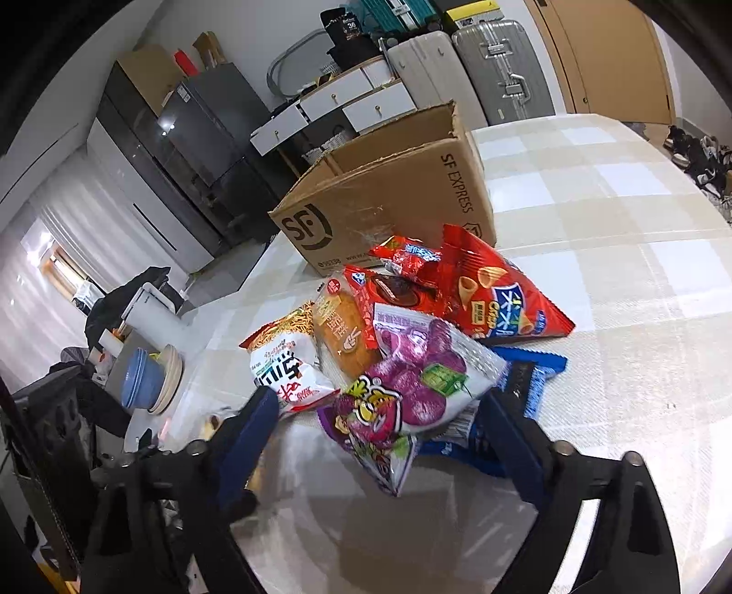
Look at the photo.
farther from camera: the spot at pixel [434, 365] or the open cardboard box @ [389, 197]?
The open cardboard box @ [389, 197]

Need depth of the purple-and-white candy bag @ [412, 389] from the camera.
11.4 centimeters

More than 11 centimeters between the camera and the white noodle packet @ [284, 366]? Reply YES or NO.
YES

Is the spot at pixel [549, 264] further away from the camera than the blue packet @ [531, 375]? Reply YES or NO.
YES

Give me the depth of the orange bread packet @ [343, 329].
19.0 centimeters

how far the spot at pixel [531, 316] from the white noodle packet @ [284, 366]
16.1 centimeters

